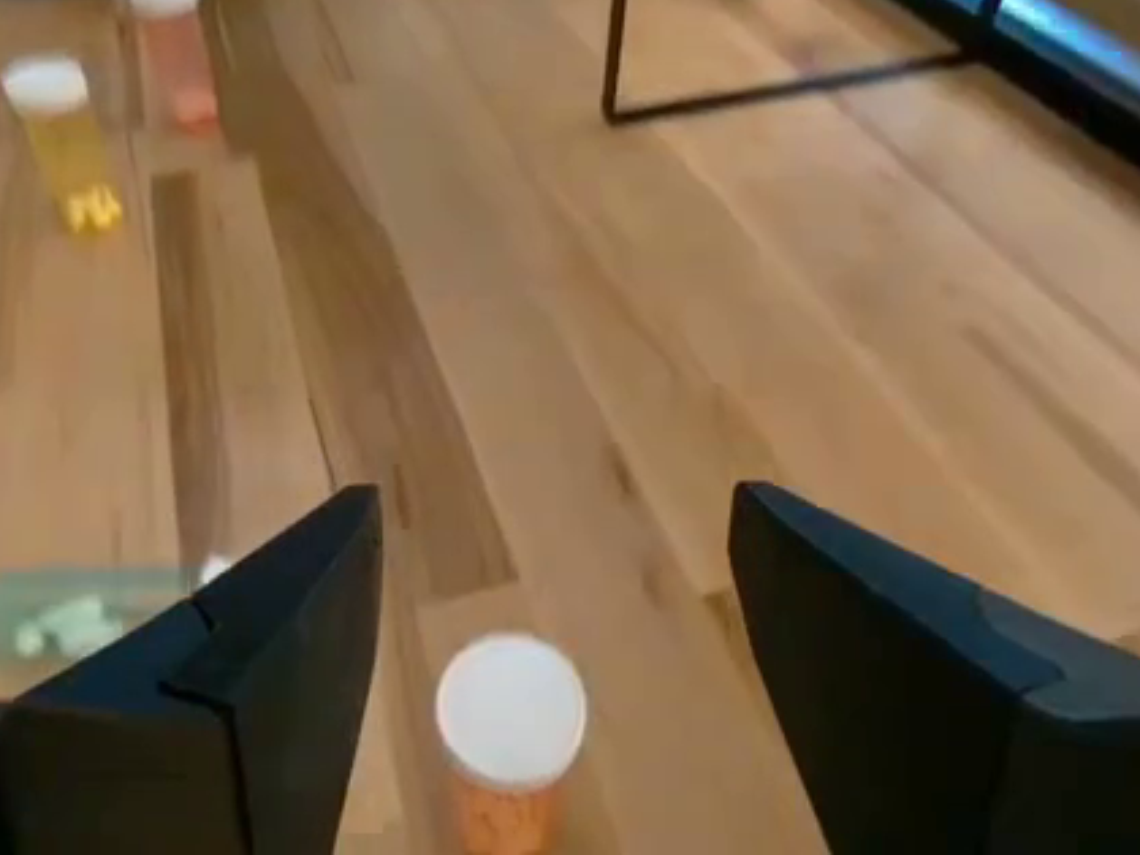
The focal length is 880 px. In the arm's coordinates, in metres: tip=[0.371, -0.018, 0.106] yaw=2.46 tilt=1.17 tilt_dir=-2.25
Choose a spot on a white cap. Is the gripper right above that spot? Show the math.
White cap: pixel (508, 704)
Where the gripper would land: (553, 720)
Offset right in the image ≈ -0.008 m
Offset up in the image ≈ 0.003 m
Image right, in the arm's axes = (cos(yaw), sin(yaw)) = (cos(2.46), sin(2.46)) = (-0.777, 0.630)
Image up, in the arm's axes = (-sin(yaw), cos(yaw)) = (-0.630, -0.777)
Move = offset right · image right + offset up · image up = -0.008 · (-0.777, 0.630) + 0.003 · (-0.630, -0.777) = (0.004, -0.007) m
Goal = tip + move = (0.371, -0.018) + (0.004, -0.007) = (0.375, -0.025) m
Length of the move = √(0.004² + (-0.007)²) = 0.008 m
Lined up (within 0.02 m)? 0.008 < 0.02, so yes
